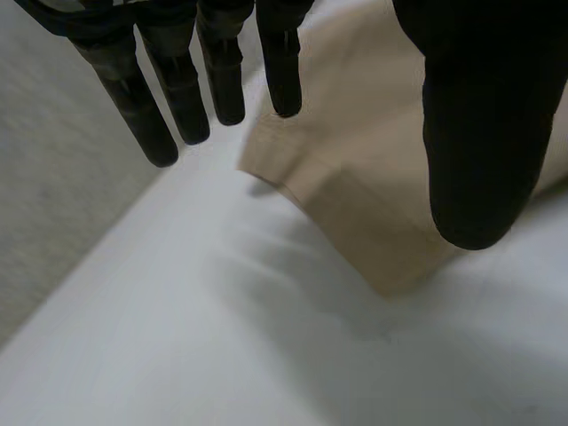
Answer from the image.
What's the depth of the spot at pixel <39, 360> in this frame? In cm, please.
35.6 cm from the camera.
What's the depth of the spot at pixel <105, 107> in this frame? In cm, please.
52.5 cm from the camera.
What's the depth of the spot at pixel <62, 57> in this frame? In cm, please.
48.7 cm from the camera.
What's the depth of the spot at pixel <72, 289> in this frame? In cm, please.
45.1 cm from the camera.
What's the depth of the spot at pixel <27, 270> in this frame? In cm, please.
49.6 cm from the camera.
